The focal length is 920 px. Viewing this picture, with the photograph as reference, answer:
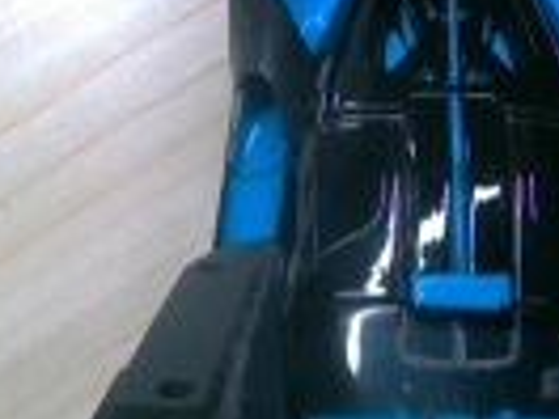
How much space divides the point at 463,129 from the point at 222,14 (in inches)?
3.34

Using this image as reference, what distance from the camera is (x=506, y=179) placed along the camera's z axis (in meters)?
0.099

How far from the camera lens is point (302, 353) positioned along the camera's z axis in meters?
0.095

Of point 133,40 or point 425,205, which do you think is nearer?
point 425,205

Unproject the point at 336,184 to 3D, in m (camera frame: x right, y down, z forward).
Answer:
(0.007, -0.003, 0.102)

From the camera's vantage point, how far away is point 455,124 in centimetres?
10.2

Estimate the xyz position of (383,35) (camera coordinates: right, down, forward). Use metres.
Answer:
(0.013, -0.022, 0.115)

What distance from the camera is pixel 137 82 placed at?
0.552ft

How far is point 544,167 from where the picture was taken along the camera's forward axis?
10.0cm

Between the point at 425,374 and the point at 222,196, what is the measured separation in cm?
3.6

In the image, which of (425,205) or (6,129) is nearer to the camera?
(425,205)

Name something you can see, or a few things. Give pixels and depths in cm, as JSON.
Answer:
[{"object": "glossy blue-and-black toy car", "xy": [451, 277], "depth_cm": 9.4}]

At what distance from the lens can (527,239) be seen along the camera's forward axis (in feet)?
0.315

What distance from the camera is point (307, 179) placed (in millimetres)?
104

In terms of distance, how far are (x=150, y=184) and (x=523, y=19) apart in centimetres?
6.9

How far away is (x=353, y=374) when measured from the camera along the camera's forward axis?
0.093 metres

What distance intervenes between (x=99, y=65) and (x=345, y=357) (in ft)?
0.315
